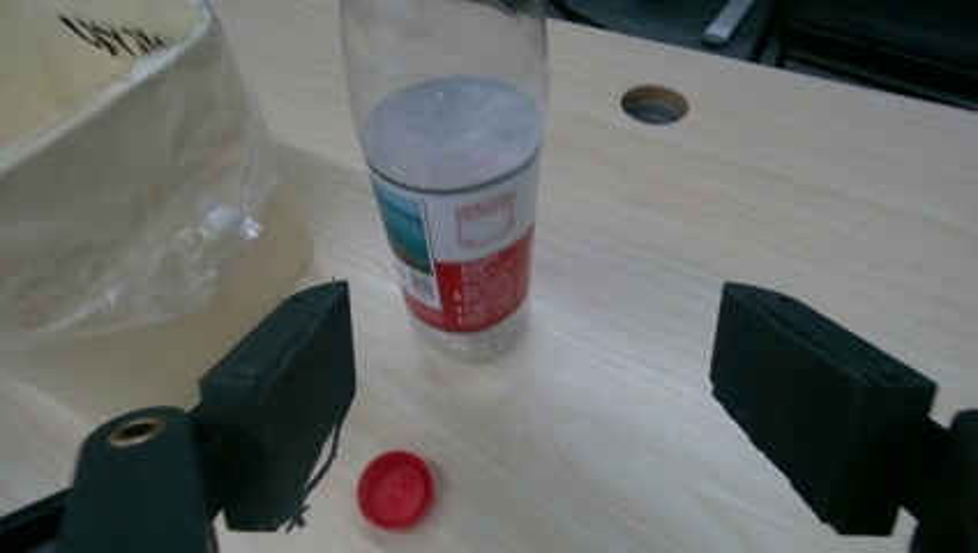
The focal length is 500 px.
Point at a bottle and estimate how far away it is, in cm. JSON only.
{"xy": [444, 56], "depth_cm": 13.7}
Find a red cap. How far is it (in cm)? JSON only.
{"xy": [395, 489], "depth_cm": 22.3}
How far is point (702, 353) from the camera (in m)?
0.26
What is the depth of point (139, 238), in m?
0.19
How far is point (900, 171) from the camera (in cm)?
32.1
